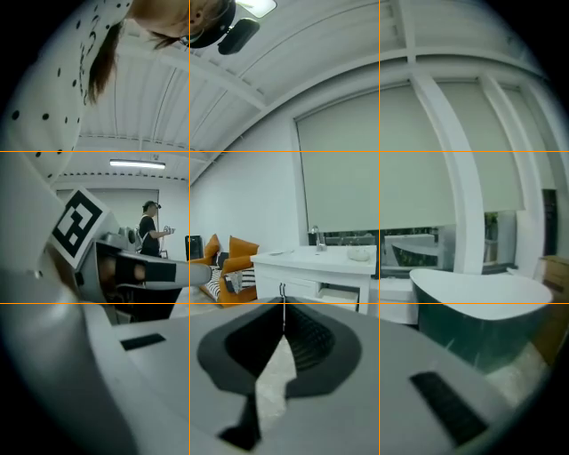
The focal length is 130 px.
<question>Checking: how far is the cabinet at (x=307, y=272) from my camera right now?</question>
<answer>0.90 m</answer>
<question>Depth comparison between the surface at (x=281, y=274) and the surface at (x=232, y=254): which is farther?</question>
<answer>The surface at (x=232, y=254)</answer>
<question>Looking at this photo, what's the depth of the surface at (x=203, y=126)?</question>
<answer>1.75 m</answer>
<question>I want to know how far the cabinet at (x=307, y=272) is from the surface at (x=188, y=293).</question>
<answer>2.29 m</answer>
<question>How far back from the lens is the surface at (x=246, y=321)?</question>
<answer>0.06 m</answer>
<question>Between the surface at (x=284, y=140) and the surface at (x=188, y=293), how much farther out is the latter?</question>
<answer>0.39 m</answer>
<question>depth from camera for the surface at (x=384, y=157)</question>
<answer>1.04 m</answer>
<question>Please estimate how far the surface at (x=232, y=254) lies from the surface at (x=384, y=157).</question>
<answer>2.01 m</answer>
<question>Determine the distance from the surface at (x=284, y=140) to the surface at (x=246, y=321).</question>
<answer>1.87 m</answer>
